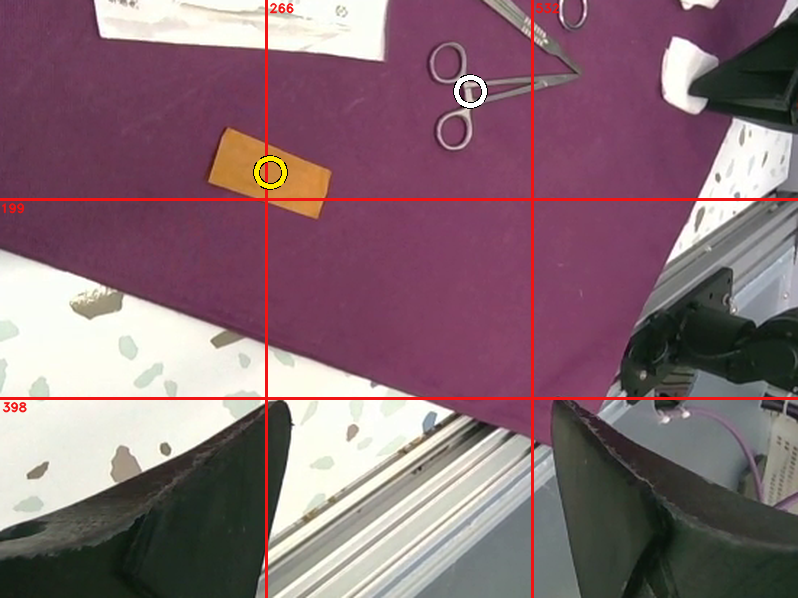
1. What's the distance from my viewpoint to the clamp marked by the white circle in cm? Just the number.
32.2
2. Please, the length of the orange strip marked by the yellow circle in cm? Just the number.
5.4
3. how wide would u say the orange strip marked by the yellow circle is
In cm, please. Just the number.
2.5
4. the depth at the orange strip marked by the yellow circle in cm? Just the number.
26.0
